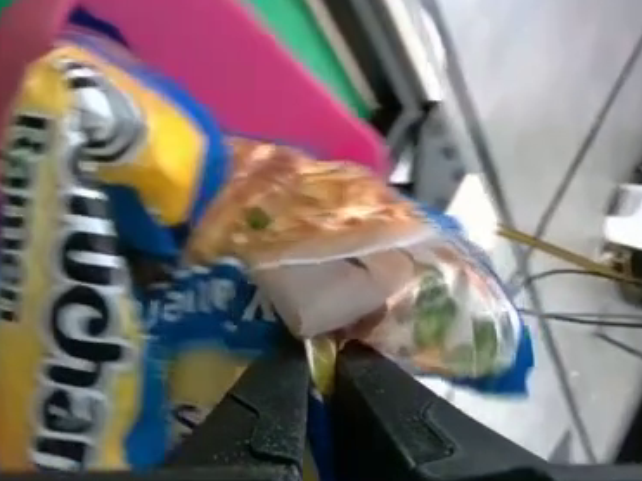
Of the blue-edged yellow ramen packet at 326,298 and pixel 509,206, the one nearer the lens is the blue-edged yellow ramen packet at 326,298.
Pixel 521,258 is at a depth of 269 centimeters.
Of pixel 500,66 and pixel 575,215, the lower depth value goes to pixel 500,66.
The distance between the lens and pixel 395,116 is 29 centimeters.
Checking pixel 308,374 against pixel 206,123, the farther from the camera turns out to be pixel 206,123.
From pixel 500,66 to pixel 308,374 it is 228 centimeters.
